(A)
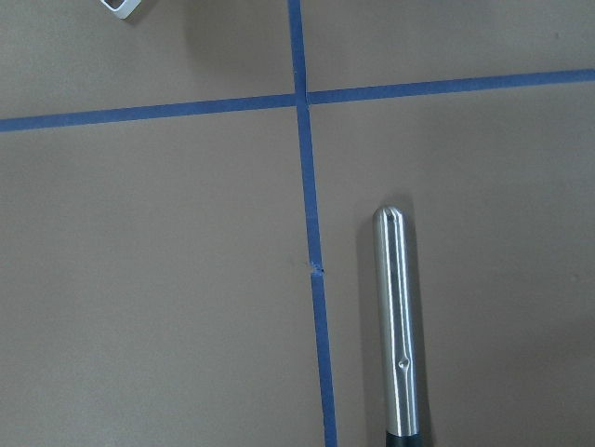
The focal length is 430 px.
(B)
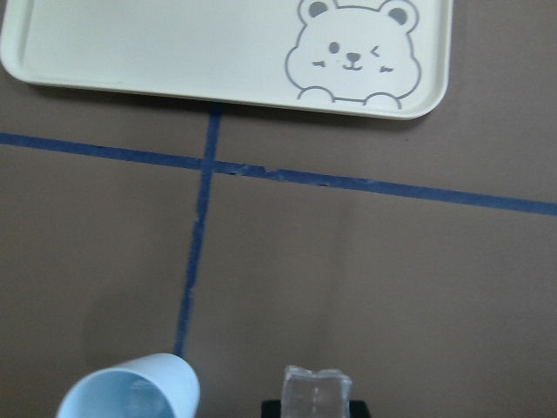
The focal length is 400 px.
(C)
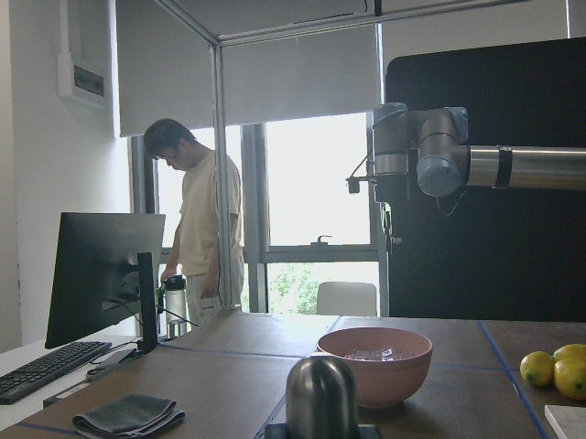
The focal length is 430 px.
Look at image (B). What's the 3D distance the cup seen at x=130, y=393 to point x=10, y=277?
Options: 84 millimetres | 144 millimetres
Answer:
144 millimetres
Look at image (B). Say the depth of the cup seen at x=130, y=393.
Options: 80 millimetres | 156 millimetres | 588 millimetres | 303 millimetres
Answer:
303 millimetres
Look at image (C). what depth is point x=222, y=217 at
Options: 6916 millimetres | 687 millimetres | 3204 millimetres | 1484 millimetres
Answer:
1484 millimetres
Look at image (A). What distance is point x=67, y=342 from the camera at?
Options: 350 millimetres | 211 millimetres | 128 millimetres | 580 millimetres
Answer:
350 millimetres
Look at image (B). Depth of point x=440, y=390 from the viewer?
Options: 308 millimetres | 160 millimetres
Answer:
308 millimetres
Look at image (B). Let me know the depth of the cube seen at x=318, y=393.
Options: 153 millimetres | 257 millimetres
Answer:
153 millimetres
